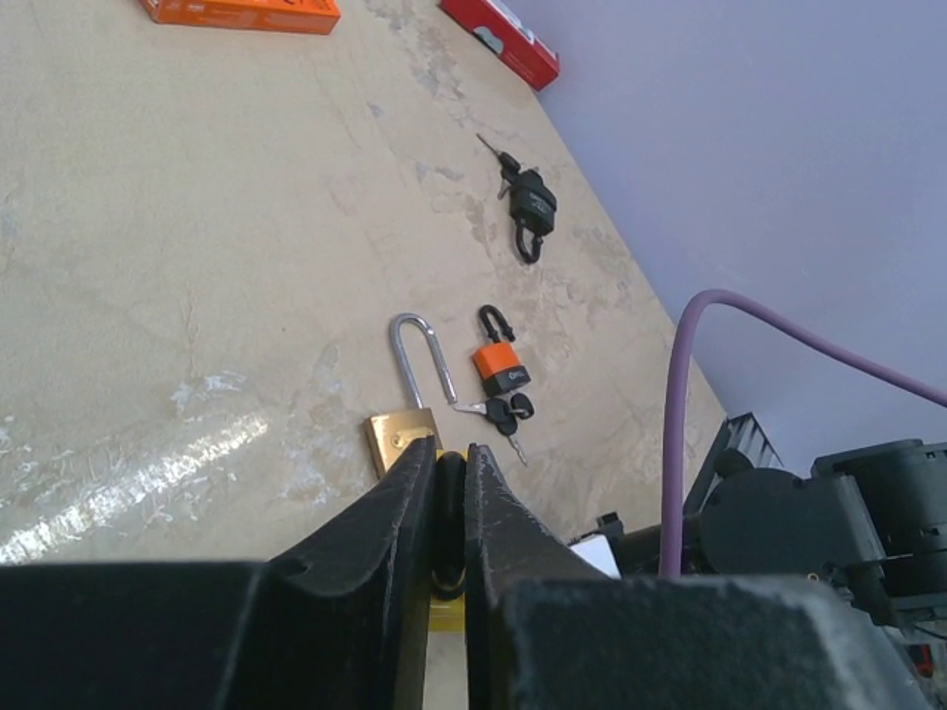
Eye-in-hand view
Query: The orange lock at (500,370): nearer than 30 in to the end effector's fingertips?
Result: Yep
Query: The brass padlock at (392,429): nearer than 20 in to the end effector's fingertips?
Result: Yep
